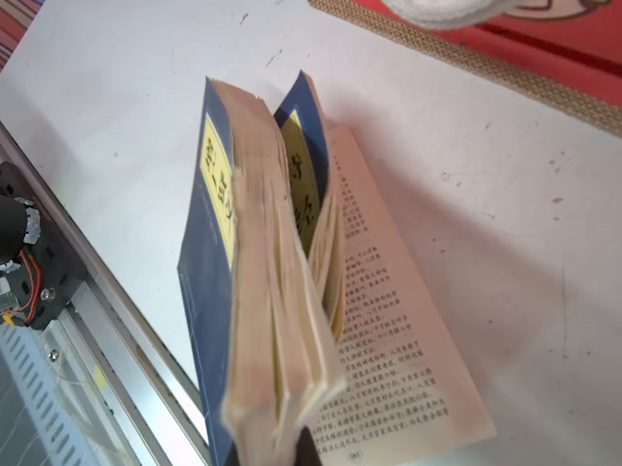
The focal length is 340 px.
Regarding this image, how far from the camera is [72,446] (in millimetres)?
241

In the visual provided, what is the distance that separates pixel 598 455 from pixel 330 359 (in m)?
0.166

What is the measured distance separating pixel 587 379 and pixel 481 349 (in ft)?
0.146

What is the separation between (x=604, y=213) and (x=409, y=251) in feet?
0.312

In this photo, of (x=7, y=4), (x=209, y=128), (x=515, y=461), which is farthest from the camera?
(x=7, y=4)

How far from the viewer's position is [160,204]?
0.283 metres

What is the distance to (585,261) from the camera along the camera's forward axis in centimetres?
18.7

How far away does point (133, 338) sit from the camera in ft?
0.835

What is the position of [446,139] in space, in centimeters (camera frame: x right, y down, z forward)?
(8.3, -5.4, 22.5)

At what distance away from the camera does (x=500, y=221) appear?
20.3cm

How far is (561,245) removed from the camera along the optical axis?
0.192 m

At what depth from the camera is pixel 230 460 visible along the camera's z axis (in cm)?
7.5

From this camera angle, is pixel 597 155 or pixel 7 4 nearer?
pixel 597 155

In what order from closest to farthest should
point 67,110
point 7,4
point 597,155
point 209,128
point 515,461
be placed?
point 209,128, point 515,461, point 597,155, point 67,110, point 7,4

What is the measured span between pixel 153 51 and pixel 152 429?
1.084 ft

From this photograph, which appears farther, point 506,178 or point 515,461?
point 506,178

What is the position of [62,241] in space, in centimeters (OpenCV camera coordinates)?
(-23.6, 0.8, 29.5)

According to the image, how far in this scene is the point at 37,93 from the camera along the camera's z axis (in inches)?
15.20

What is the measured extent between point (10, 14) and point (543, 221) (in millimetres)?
679

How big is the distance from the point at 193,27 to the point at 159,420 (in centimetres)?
32.9

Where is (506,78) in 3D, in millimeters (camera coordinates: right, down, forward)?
(116, -86, 222)

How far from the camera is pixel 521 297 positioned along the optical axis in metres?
0.190

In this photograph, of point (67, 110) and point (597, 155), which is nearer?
point (597, 155)
